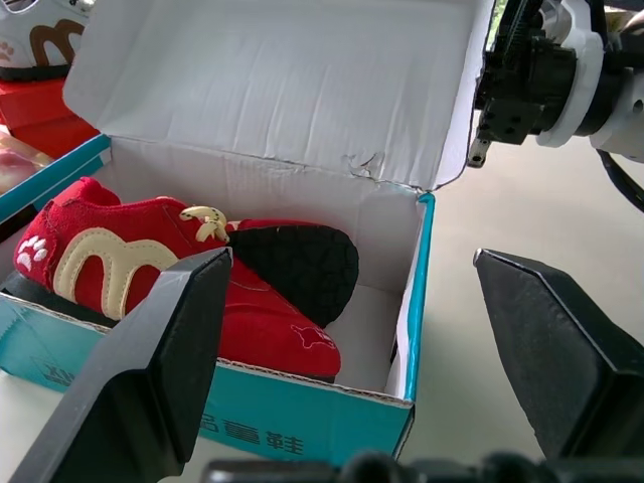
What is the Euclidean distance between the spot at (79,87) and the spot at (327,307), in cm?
roughly 21.2 centimetres
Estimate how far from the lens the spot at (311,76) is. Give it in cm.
roughly 24.7 centimetres
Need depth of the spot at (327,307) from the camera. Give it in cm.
roughly 23.9 centimetres
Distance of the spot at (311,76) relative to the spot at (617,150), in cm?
roughly 17.7 centimetres
